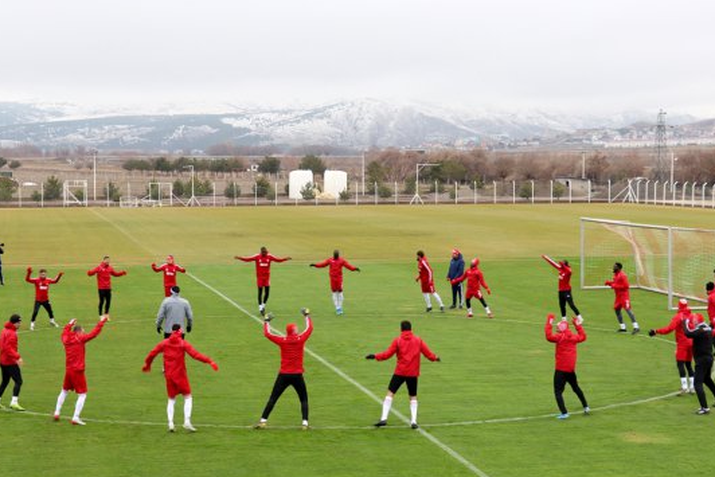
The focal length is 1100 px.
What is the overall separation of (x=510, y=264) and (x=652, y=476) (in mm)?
37086

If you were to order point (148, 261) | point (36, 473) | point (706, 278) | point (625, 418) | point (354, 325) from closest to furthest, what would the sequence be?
point (36, 473), point (625, 418), point (354, 325), point (706, 278), point (148, 261)

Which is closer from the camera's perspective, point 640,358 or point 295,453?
point 295,453

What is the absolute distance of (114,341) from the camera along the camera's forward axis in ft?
102

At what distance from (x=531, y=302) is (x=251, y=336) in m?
12.5

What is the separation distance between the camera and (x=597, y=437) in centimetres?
2023

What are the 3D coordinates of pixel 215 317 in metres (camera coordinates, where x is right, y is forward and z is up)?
(-4.68, 36.15, -2.62)

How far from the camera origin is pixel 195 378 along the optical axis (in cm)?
2566

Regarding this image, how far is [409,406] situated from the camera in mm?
22672

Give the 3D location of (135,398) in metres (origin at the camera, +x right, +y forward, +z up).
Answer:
(-4.76, 23.37, -3.42)

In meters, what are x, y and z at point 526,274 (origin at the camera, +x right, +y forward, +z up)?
(7.61, 49.76, -1.64)

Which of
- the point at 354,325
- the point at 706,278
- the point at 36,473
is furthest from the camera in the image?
the point at 706,278

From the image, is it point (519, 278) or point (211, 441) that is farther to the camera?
point (519, 278)

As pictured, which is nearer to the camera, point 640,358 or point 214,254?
point 640,358

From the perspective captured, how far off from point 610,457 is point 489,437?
2.32 meters

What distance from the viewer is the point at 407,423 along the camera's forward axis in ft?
69.3

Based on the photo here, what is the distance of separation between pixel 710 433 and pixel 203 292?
2619cm

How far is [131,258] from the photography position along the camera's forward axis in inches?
2308

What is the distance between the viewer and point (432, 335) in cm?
3208

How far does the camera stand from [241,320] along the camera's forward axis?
1398 inches

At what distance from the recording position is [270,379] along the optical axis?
2564 cm

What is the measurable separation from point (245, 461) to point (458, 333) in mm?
14781

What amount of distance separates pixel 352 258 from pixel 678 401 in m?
35.8
